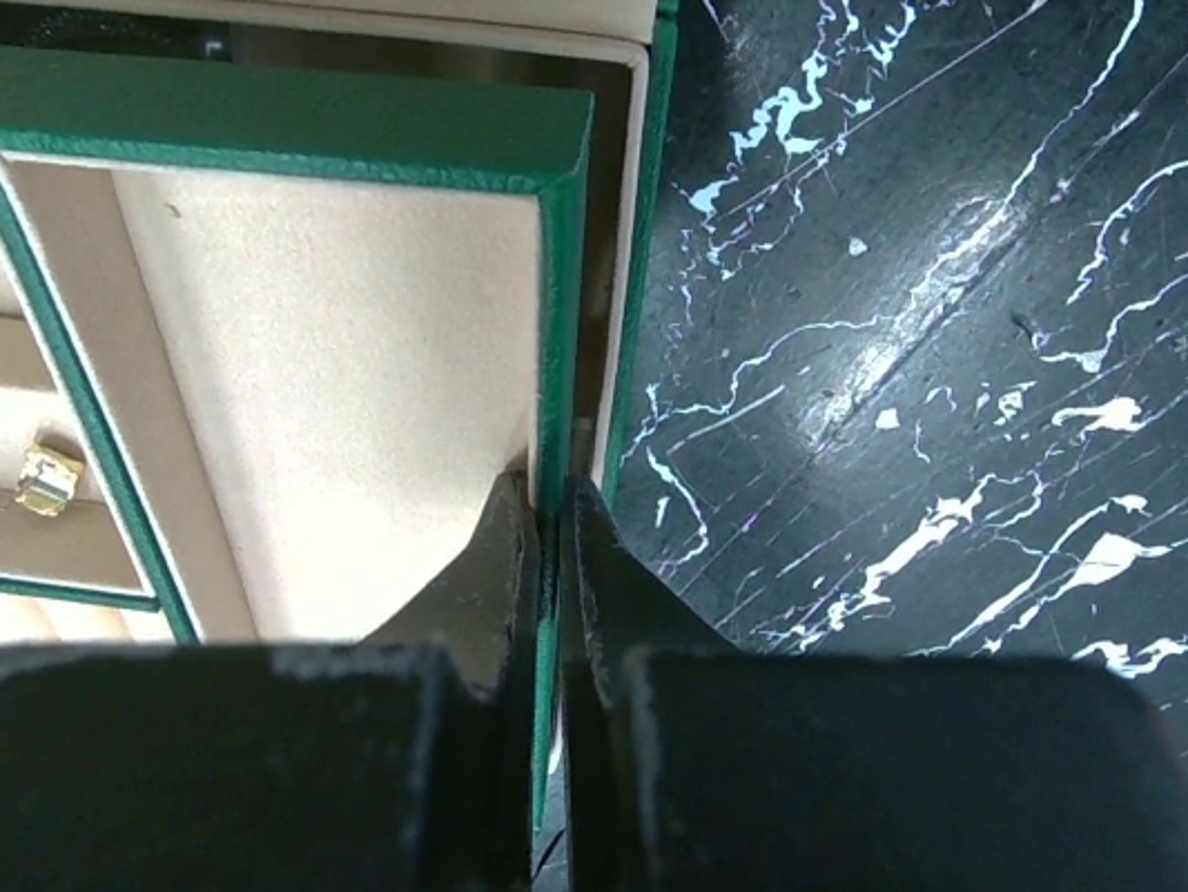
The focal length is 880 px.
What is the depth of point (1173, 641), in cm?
25.3
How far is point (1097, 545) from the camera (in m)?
0.24
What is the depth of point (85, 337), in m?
0.12
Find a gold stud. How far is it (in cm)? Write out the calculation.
Position in the image: (47, 482)
Opposite edges: (21, 471), (75, 492)
Apparent size = √((75 - 21)² + (492 - 471)²) = 58 px
Actual size ≈ 1.0 cm
Depth = focal length × actual size / apparent size = 880 × 1.0 / 58 = 15.2 cm
